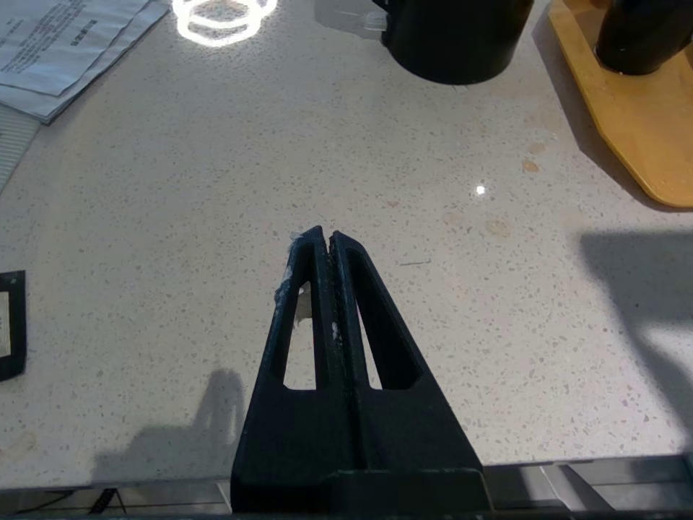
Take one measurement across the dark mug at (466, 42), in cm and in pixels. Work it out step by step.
Actual span ~ 13.0 cm
Endpoints: (382, 42), (517, 42)
Span in pixels = 517 - 382 = 135 px
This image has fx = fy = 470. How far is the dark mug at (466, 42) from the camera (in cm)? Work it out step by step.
Depth = focal length * actual span / span in pixels = 470 * 13.0 / 135 = 45.3 cm
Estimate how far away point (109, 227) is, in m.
0.39
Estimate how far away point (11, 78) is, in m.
0.47
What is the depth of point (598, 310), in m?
0.35
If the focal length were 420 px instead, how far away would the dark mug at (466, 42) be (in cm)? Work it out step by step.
Depth = focal length * actual span / span in pixels = 420 * 13.0 / 135 = 40.4 cm
